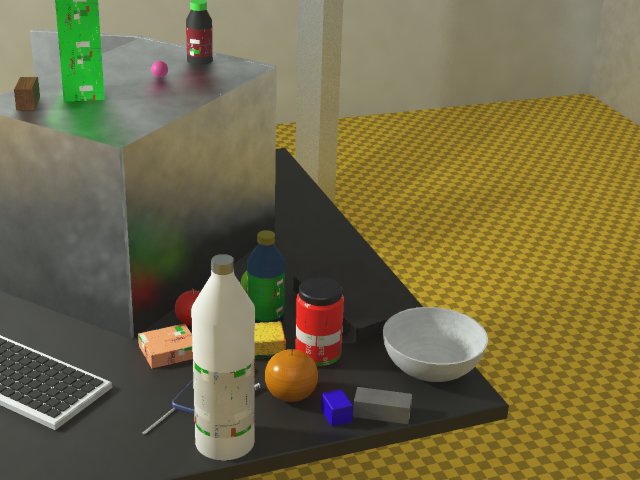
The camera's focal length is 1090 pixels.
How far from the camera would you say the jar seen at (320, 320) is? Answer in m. 1.75 metres
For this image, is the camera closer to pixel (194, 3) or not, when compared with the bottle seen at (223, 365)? no
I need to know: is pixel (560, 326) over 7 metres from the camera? no
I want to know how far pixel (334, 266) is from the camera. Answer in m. 2.04 metres
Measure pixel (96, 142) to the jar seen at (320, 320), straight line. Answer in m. 0.45 metres
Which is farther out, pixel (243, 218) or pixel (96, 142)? pixel (243, 218)
